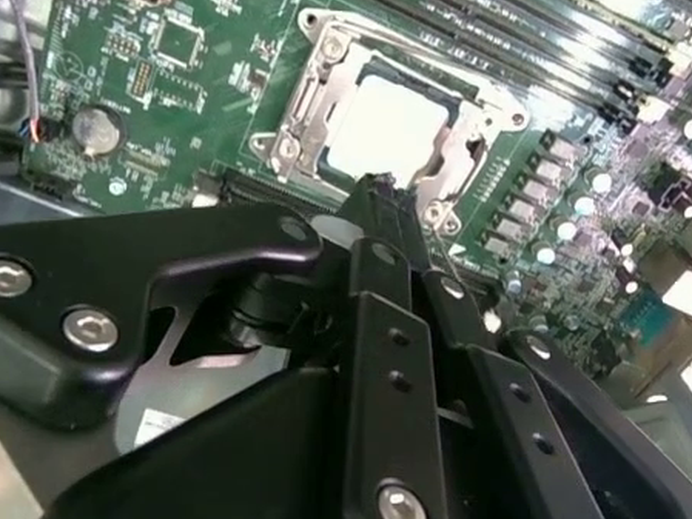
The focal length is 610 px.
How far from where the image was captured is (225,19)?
0.237m

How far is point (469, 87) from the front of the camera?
0.247 m

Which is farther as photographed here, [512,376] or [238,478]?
[512,376]

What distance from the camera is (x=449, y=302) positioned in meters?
0.123

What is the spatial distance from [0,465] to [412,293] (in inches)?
3.23

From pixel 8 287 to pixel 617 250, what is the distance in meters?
0.272

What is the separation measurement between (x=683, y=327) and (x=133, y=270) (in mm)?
273

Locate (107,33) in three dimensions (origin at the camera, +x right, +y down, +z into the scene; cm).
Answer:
(-9.6, -9.1, 24.0)

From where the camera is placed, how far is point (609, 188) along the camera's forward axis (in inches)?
10.66

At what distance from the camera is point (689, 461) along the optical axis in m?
0.242

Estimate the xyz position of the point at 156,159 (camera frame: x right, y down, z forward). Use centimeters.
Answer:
(-8.4, -4.5, 26.8)

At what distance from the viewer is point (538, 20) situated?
0.233 m

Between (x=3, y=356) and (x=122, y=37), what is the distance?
0.207 m

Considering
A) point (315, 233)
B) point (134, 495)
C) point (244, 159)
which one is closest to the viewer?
point (134, 495)

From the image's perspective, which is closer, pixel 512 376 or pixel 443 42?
pixel 512 376

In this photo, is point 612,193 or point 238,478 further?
point 612,193

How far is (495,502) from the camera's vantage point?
0.267ft

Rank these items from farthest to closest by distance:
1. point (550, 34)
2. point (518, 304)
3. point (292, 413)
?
1. point (518, 304)
2. point (550, 34)
3. point (292, 413)

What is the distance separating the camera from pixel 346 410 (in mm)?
78

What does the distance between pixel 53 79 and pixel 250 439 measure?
230 millimetres

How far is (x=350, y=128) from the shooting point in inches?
9.85

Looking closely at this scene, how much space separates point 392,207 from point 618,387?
20.1 centimetres

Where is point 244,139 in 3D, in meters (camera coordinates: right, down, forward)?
(-0.044, -0.052, 0.262)
